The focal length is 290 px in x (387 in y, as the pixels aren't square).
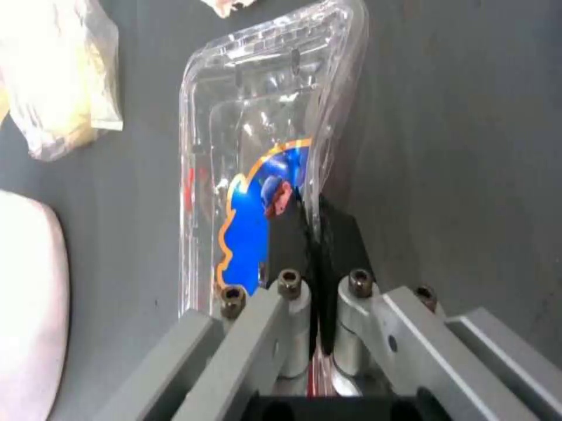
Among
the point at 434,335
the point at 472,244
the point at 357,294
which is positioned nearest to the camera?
the point at 434,335

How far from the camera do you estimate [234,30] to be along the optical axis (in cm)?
18.3

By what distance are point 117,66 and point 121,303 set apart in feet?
0.509

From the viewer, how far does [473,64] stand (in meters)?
0.116

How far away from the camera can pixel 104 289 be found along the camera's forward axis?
0.238 meters

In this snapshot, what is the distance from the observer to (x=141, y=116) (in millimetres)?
229

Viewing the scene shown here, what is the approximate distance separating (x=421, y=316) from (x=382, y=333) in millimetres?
12

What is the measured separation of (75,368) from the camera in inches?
9.94

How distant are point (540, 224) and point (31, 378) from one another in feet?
1.172

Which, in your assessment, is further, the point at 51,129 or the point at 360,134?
the point at 51,129

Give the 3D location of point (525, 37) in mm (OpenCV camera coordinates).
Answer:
(93, -50, 108)

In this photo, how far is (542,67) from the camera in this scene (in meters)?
0.104

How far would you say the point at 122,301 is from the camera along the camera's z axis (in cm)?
22.4

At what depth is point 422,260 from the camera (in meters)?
0.120

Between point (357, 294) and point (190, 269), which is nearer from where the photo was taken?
point (357, 294)

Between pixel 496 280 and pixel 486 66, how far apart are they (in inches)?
2.51

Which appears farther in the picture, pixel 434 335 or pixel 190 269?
pixel 190 269

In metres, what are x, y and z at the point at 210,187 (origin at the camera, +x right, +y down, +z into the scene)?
(-0.045, -0.010, 0.181)

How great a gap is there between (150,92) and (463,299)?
0.231 m

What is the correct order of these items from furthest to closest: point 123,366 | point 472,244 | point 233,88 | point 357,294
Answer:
point 123,366, point 233,88, point 472,244, point 357,294

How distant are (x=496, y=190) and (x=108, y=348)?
270mm

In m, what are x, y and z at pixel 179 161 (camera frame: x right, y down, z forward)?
(-0.073, -0.026, 0.201)

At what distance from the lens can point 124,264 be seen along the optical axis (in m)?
0.226
